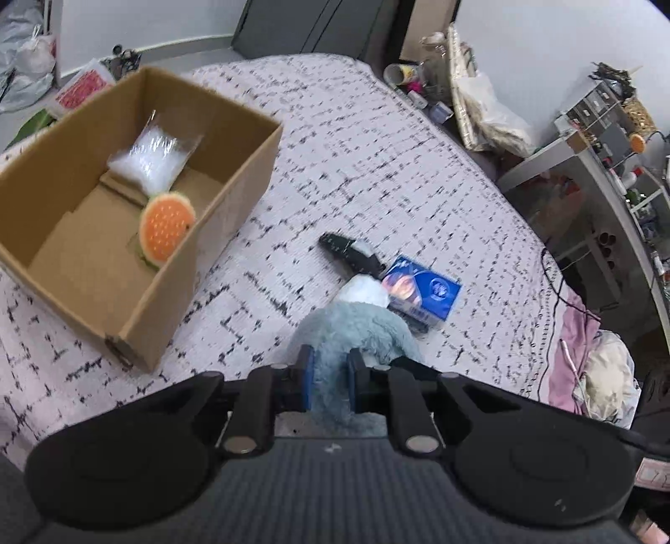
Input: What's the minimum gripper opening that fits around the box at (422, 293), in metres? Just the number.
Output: 0.069
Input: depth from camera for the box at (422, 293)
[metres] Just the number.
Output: 0.272
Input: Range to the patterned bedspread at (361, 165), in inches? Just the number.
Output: 15.3
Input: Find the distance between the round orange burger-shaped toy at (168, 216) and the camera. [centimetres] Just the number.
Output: 20.9
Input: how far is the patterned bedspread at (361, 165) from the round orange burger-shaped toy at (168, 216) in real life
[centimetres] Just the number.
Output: 26.3
